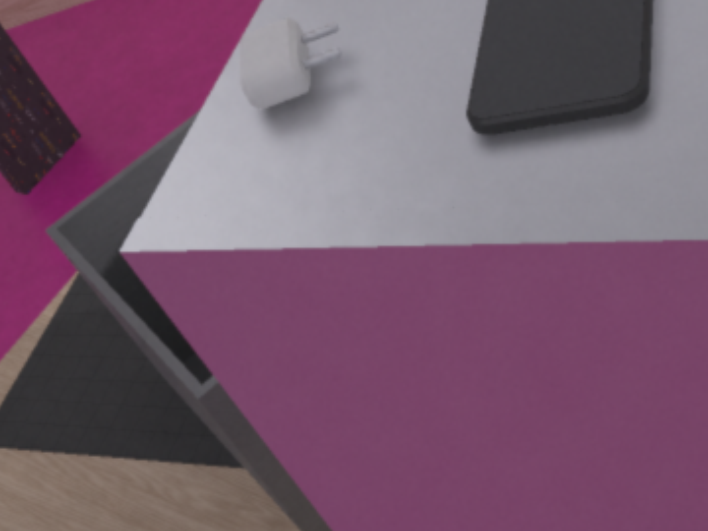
Which is farther from the spot the photo was taken from, the plug located at 280,61 or the spot at pixel 286,524?
The spot at pixel 286,524.
Checking: how far is the spot at pixel 292,177 from my camera right now?
48.8 centimetres.
Say the depth of the phone located at 569,12.
47.6 centimetres.
Could you estimate how far the spot at pixel 443,406 is from the camera?
51.3 centimetres.
What's the range from the camera to the spot at pixel 231,471?
114.7 centimetres.
Depth estimate for the spot at pixel 59,349, please.
135.8 centimetres.
